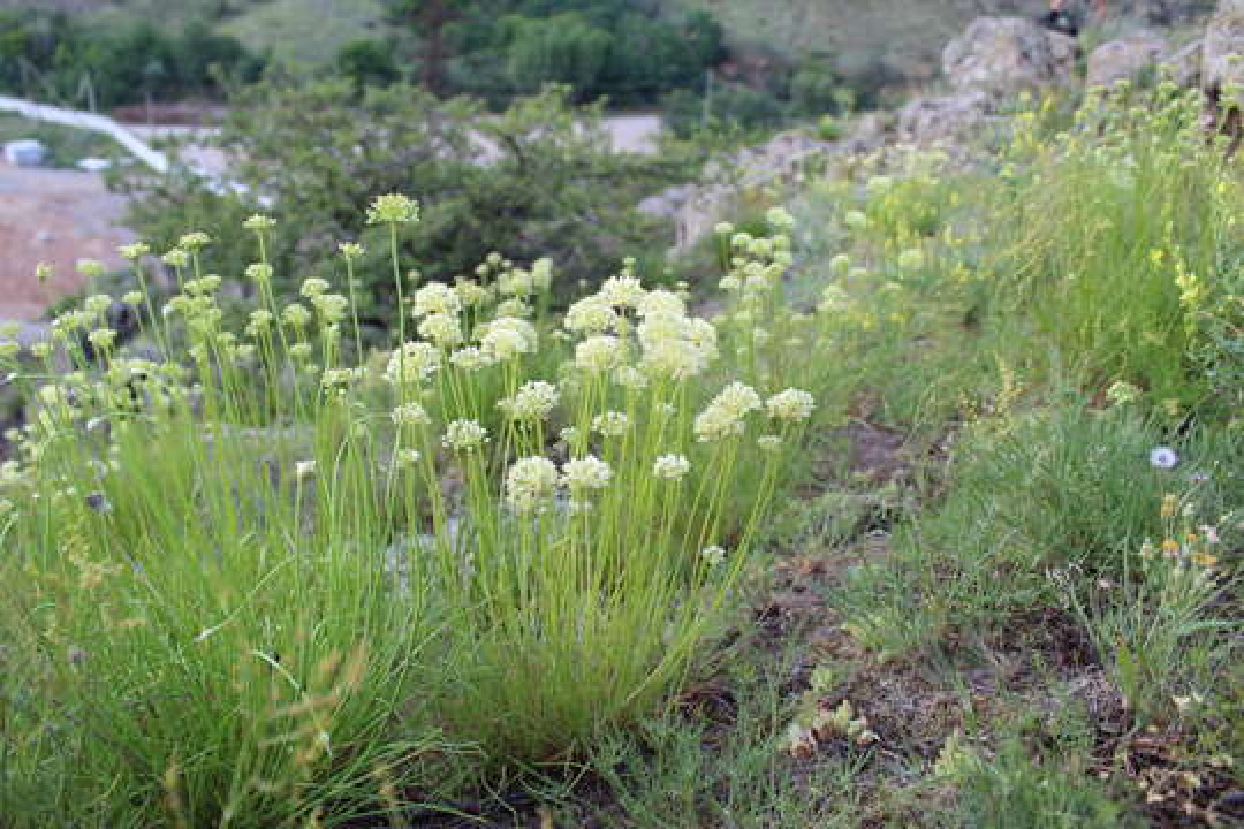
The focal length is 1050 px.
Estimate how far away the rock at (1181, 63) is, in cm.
692.6
